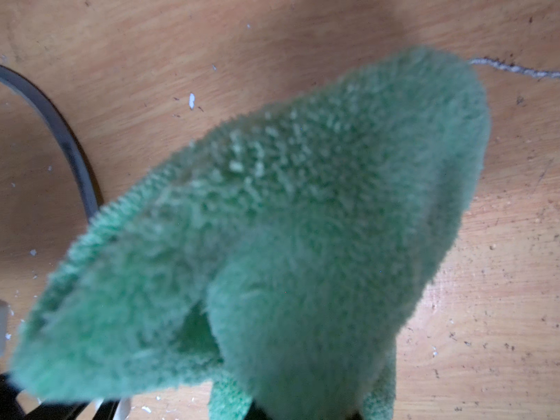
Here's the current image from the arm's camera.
Operator: Does the camera see pixel x=496, y=378 from a shorter distance than pixel x=544, y=158? Return JSON.
Robot: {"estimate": false}
Operator: Could you tell me how far apart pixel x=197, y=123 and pixel x=544, y=158 really are, in centimeters? Return JSON.
Robot: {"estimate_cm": 19.5}
Operator: At what distance from the camera does pixel x=484, y=171 appear, in centimeters? Return JSON.
Robot: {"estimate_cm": 11.9}
Operator: Measure how far pixel x=484, y=171 and pixel x=276, y=94 are from each other. [centimeters] Return JSON.
Robot: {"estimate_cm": 12.1}
Operator: Depth to pixel x=276, y=94, please. [centimeters] Return JSON.
Robot: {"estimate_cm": 13.9}
Operator: Work out how far pixel x=496, y=378 is from pixel x=483, y=74. [centimeters] Return JSON.
Robot: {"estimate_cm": 17.0}
Operator: Let me know the depth of pixel x=294, y=21. [centimeters] Return JSON.
Robot: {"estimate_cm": 12.8}
Operator: Distance of pixel x=197, y=123 from the lens, in centimeters? Return JSON.
Robot: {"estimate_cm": 15.7}
